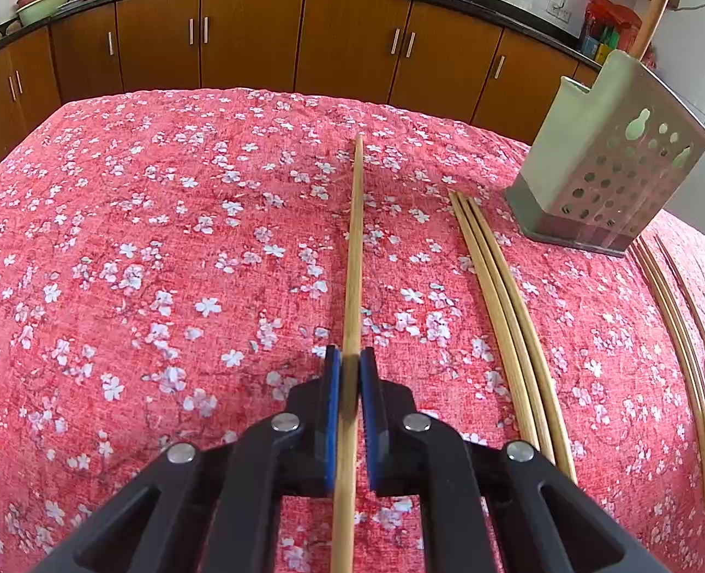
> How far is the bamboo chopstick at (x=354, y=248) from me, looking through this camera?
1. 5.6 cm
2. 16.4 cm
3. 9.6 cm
2. 16.4 cm
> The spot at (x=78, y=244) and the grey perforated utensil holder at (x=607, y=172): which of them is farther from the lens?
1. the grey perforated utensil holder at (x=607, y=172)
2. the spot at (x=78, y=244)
1. the grey perforated utensil holder at (x=607, y=172)
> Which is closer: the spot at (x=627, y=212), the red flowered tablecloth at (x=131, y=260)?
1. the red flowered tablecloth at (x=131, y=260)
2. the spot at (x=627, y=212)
1. the red flowered tablecloth at (x=131, y=260)
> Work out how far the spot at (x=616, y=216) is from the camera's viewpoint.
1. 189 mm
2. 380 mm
1. 189 mm
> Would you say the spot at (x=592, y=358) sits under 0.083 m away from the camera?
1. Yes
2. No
2. No
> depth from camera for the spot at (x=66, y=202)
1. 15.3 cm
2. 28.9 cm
1. 15.3 cm
